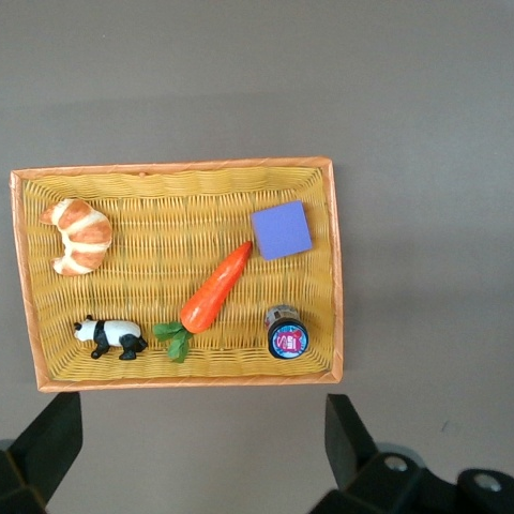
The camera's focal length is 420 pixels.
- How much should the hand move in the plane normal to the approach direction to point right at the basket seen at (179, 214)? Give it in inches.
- left by 2.3 inches and up by 3.6 inches
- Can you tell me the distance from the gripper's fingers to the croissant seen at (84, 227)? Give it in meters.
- 0.407 meters
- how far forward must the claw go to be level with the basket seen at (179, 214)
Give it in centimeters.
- 41.1 centimeters
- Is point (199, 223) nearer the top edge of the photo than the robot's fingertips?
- yes
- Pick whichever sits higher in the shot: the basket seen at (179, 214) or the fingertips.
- the basket seen at (179, 214)
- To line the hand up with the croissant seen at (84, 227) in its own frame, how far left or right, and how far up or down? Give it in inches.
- left by 6.8 inches and up by 2.9 inches
